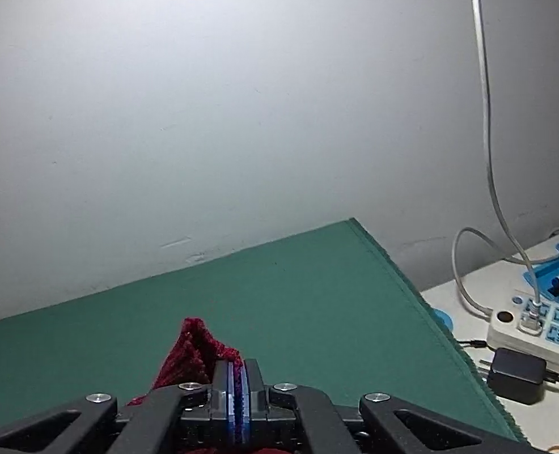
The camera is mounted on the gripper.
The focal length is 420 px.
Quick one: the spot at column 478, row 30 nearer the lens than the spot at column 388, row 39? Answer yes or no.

Yes.

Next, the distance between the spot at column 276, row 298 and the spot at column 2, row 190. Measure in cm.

36.0 centimeters.

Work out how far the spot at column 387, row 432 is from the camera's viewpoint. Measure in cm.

7.4 centimeters.

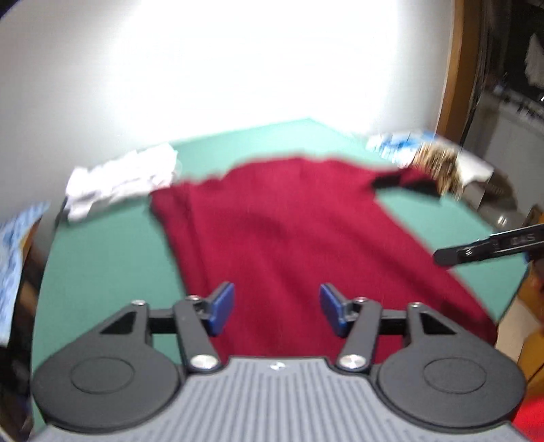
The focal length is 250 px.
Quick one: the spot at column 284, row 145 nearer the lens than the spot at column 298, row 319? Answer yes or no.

No.

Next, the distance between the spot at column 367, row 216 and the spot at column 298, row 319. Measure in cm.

21.2 centimeters.

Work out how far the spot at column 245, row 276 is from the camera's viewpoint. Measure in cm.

27.3 centimeters.

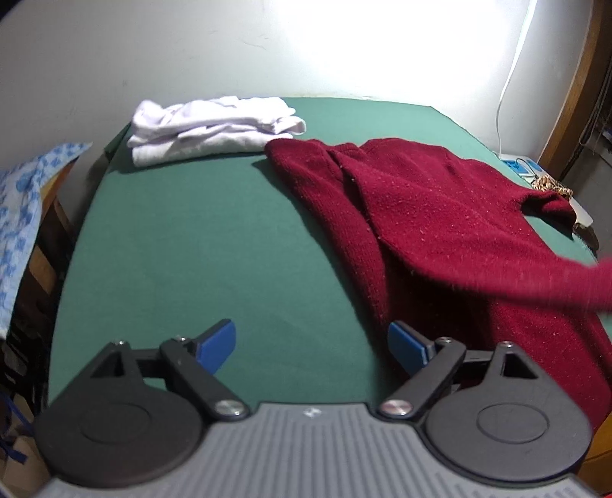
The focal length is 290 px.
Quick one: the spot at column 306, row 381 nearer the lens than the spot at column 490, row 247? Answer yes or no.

Yes.

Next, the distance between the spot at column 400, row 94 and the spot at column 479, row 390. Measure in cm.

80.9 centimeters.

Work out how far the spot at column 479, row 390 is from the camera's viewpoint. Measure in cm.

6.1 centimeters.

